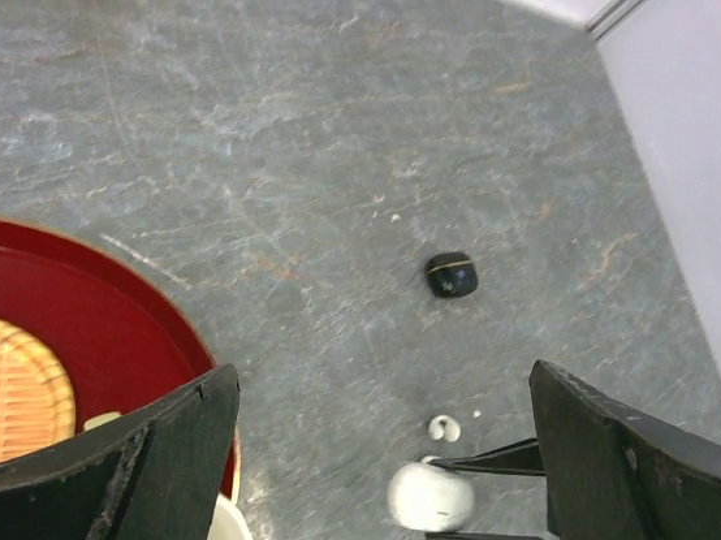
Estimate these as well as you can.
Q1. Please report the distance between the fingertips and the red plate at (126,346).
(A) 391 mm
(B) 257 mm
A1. (B)

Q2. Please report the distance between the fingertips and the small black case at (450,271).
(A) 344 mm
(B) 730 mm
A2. (A)

